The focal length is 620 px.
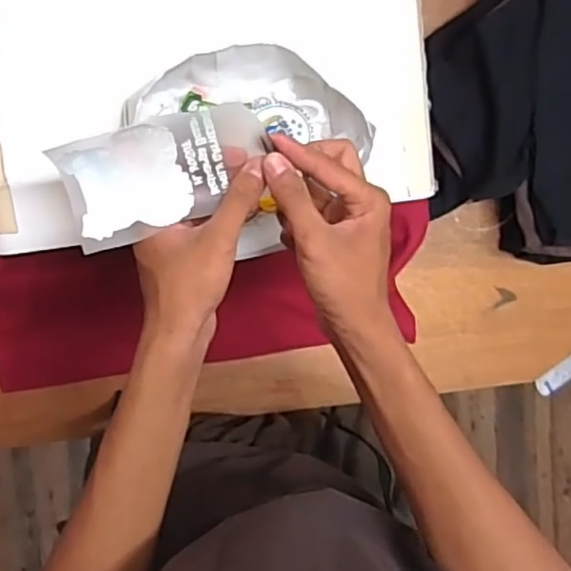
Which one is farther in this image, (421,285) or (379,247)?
(421,285)

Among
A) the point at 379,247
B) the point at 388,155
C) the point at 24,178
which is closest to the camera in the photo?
the point at 379,247

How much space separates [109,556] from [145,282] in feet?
0.57

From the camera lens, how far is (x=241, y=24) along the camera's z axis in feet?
1.81

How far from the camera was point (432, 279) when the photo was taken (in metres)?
0.77

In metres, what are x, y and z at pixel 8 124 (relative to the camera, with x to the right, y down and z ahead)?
(-0.237, -0.137, 0.502)

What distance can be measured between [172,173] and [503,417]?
58.95 inches

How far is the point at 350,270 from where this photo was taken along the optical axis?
0.40 metres

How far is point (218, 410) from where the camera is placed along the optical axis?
2.367ft

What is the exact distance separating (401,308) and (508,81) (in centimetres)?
26.9

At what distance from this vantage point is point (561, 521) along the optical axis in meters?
1.76

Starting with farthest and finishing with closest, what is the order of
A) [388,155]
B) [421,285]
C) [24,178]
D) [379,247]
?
[421,285] → [388,155] → [24,178] → [379,247]

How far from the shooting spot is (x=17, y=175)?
509 mm

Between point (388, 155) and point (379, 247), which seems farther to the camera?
point (388, 155)

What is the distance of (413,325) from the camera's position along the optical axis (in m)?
0.76

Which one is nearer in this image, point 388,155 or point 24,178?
point 24,178

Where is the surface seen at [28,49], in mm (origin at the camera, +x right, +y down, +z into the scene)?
(-220, -200, 502)

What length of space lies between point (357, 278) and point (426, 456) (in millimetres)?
121

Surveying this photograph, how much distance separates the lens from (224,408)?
724mm

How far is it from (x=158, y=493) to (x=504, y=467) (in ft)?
4.93

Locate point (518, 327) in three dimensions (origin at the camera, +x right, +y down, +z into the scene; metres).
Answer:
(0.277, 0.052, 0.801)

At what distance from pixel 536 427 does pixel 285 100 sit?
4.770 ft

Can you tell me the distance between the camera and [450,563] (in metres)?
0.41
